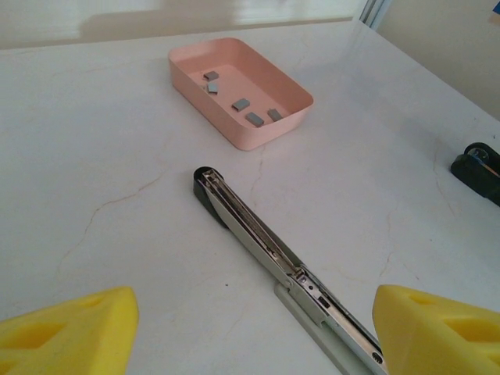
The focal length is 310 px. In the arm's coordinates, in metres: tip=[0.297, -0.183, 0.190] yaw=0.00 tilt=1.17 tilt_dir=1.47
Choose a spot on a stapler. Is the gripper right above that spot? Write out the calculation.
Stapler: pixel (258, 230)
Where the gripper would land: below the picture
Offset right in the picture ≈ 0.037 m
Offset up in the picture ≈ 0.123 m
Picture right, in the arm's axes = (cos(yaw), sin(yaw)) = (cos(0.00), sin(0.00)) = (1.000, 0.000)
Picture up, in the arm's axes = (-sin(yaw), cos(yaw)) = (0.000, 1.000)
Move = offset right × picture right + offset up × picture up = 0.037 × (1.000, 0.000) + 0.123 × (0.000, 1.000) = (0.037, 0.123) m
Target = tip + move = (0.297, -0.183) + (0.037, 0.123) = (0.334, -0.060) m
Length of the move = √(0.037² + 0.123²) = 0.128 m
Lined up (within 0.02 m)? 0.128 ≥ 0.02, so no
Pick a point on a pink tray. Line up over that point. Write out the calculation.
Pink tray: pixel (258, 137)
Where the gripper would land: below the picture
Offset right in the picture ≈ 0.038 m
Offset up in the picture ≈ 0.252 m
Picture right, in the arm's axes = (cos(yaw), sin(yaw)) = (cos(0.00), sin(0.00)) = (1.000, 0.000)
Picture up, in the arm's axes = (-sin(yaw), cos(yaw)) = (0.000, 1.000)
Move = offset right × picture right + offset up × picture up = 0.038 × (1.000, 0.000) + 0.252 × (0.000, 1.000) = (0.038, 0.252) m
Target = tip + move = (0.297, -0.183) + (0.038, 0.252) = (0.335, 0.069) m
Length of the move = √(0.038² + 0.252²) = 0.255 m
Lined up to begin with (within 0.02 m)? 0.255 ≥ 0.02, so no
